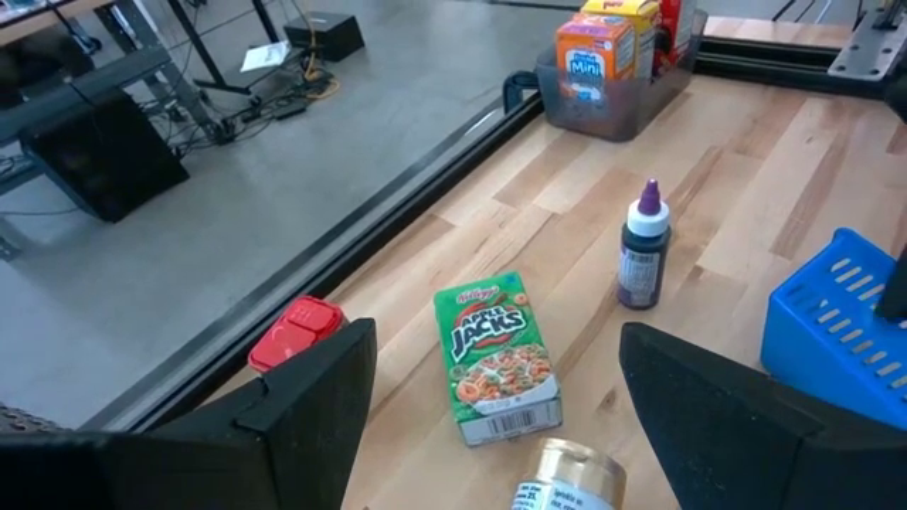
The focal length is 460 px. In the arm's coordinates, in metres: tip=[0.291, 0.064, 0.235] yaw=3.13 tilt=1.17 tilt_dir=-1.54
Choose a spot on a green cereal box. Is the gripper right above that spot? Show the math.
Green cereal box: pixel (495, 353)
Spot straight below the gripper: below the image
Error right in the image ≈ -0.005 m
Error up in the image ≈ 0.129 m
Image right, in the arm's axes = (cos(yaw), sin(yaw)) = (cos(3.13), sin(3.13)) = (-1.000, 0.012)
Image up, in the arm's axes = (-sin(yaw), cos(yaw)) = (-0.012, -1.000)
Move = error right × image right + error up × image up = -0.005 × (-1.000, 0.012) + 0.129 × (-0.012, -1.000) = (0.003, -0.129) m
New position = tip + move = (0.291, 0.064) + (0.003, -0.129) = (0.294, -0.065) m
Distance to move = √(0.003² + (-0.129)²) = 0.129 m
Lined up (within 0.02 m)? 0.129 ≥ 0.02, so no
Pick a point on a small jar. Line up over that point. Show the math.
Small jar: pixel (569, 479)
Spot straight below the gripper: below the image
Error right in the image ≈ 0.030 m
Error up in the image ≈ 0.033 m
Image right, in the arm's axes = (cos(yaw), sin(yaw)) = (cos(3.13), sin(3.13)) = (-1.000, 0.012)
Image up, in the arm's axes = (-sin(yaw), cos(yaw)) = (-0.012, -1.000)
Move = error right × image right + error up × image up = 0.030 × (-1.000, 0.012) + 0.033 × (-0.012, -1.000) = (-0.030, -0.033) m
New position = tip + move = (0.291, 0.064) + (-0.030, -0.033) = (0.261, 0.031) m
Distance to move = √((-0.030)² + (-0.033)²) = 0.045 m
Already lined up (within 0.02 m)? 0.045 ≥ 0.02, so no
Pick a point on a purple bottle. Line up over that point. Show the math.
Purple bottle: pixel (644, 255)
Spot straight below the gripper: below the image
Error right in the image ≈ 0.109 m
Error up in the image ≈ 0.179 m
Image right, in the arm's axes = (cos(yaw), sin(yaw)) = (cos(3.13), sin(3.13)) = (-1.000, 0.012)
Image up, in the arm's axes = (-sin(yaw), cos(yaw)) = (-0.012, -1.000)
Move = error right × image right + error up × image up = 0.109 × (-1.000, 0.012) + 0.179 × (-0.012, -1.000) = (-0.111, -0.178) m
New position = tip + move = (0.291, 0.064) + (-0.111, -0.178) = (0.180, -0.114) m
Distance to move = √((-0.111)² + (-0.178)²) = 0.210 m
Already lined up (within 0.02 m)? 0.210 ≥ 0.02, so no
